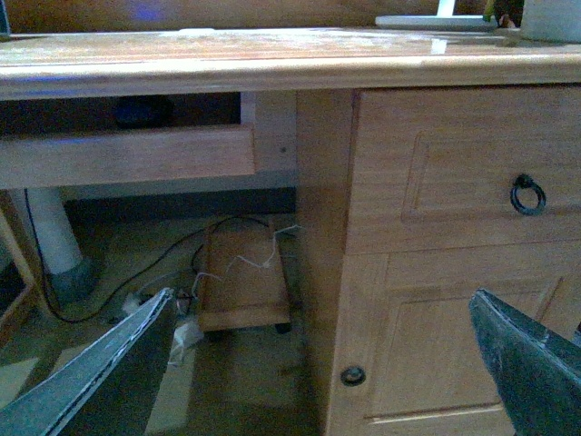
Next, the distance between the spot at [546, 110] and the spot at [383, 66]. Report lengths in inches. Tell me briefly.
Straight line: 7.0 inches.
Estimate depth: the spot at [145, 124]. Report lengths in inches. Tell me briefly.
Estimated at 13.5 inches.
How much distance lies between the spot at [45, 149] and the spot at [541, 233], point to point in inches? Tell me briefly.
About 21.8 inches.
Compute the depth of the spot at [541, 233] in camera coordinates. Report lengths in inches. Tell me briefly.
17.5 inches, roughly.
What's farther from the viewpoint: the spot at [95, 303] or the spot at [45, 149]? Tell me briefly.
The spot at [95, 303], I'd say.
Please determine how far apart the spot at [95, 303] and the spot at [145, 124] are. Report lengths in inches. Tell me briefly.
Around 45.1 inches, point to point.
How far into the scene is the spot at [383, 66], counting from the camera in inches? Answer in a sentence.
The spot at [383, 66] sits about 12.4 inches away.
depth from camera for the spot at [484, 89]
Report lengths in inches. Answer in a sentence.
I'd say 13.3 inches.
